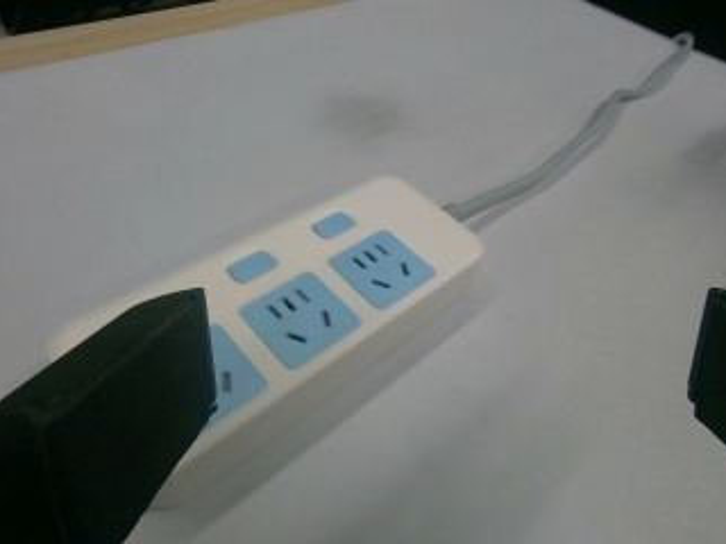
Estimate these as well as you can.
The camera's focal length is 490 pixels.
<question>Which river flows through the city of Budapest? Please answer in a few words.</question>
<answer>The Danube.</answer>
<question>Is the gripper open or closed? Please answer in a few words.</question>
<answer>The gripper is open.</answer>
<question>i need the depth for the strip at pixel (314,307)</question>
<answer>19.0 cm.</answer>
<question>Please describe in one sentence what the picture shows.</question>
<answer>The picture shows two dark gripper jaws above a pale surface, on which lies a white and light blue electrical device with a grey cable extending away from it.</answer>
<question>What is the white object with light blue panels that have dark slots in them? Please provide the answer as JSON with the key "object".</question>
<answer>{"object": "power strip"}</answer>
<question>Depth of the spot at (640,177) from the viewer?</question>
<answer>I'd estimate 31.9 cm.</answer>
